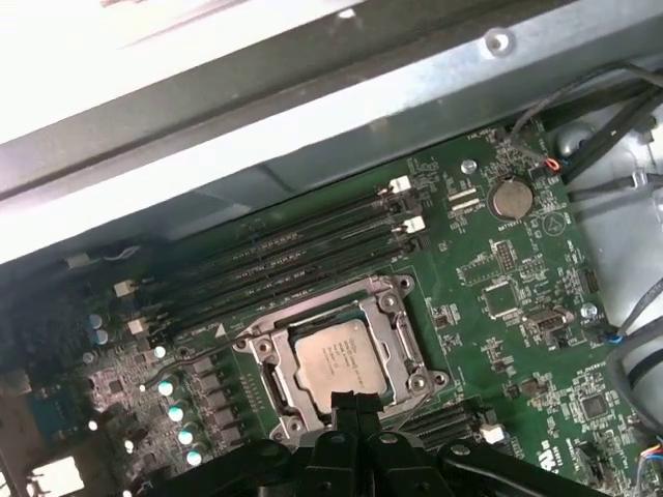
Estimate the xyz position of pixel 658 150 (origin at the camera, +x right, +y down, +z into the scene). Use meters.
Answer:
(0.184, -0.058, 0.228)

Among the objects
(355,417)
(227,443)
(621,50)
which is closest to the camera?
(355,417)

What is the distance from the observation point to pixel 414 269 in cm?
22.1

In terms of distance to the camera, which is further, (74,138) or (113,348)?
(113,348)

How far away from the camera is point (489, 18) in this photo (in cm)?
6.8

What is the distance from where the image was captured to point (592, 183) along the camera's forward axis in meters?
0.233

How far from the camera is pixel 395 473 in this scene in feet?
0.310

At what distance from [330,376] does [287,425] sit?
1.44 inches

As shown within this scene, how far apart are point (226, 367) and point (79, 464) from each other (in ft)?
0.275

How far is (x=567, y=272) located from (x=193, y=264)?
0.203 metres

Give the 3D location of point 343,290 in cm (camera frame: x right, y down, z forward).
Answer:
(0.6, 2.0, 22.1)

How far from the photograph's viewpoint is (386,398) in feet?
0.726

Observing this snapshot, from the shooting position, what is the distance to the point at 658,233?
23.2cm

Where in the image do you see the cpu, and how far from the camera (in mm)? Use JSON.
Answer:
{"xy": [339, 360], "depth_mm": 217}

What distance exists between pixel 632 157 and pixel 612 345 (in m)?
0.108

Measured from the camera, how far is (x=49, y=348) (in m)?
0.227

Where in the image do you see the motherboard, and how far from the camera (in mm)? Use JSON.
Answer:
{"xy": [497, 312], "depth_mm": 222}

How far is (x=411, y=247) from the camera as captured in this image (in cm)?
21.8

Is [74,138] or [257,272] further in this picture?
[257,272]
